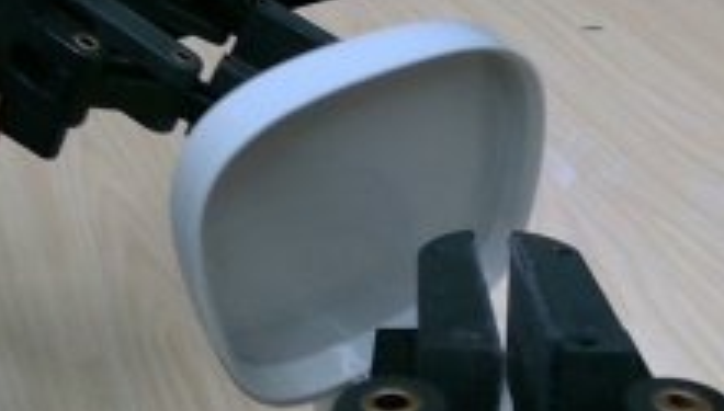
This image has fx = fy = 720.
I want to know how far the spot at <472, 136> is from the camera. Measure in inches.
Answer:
Somewhere near 5.9in.
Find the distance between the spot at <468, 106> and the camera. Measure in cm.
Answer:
I'd estimate 14.5cm.
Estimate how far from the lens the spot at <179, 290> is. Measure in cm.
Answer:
I'd say 31.1cm.
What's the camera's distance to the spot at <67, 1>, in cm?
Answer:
Roughly 16.2cm.
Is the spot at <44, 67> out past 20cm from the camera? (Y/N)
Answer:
N
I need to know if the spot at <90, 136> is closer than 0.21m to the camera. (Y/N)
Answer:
N
